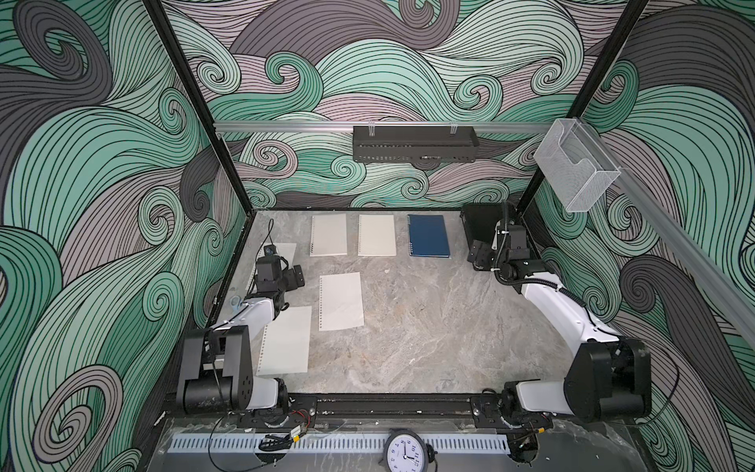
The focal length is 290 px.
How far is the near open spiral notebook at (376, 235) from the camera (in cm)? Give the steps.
Physical size ≈ 14.7 cm
Edge pixels: (358, 235), (394, 235)
Size in pixels = 394 - 358 = 36 px
Depth = focal length × physical size / size in pixels = 290 × 14.7 / 36 = 118.4 cm
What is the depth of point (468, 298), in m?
0.967
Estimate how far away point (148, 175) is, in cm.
72.3
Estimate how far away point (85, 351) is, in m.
0.565
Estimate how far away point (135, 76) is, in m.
0.683
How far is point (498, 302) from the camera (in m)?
0.957
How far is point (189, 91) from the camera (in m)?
0.866
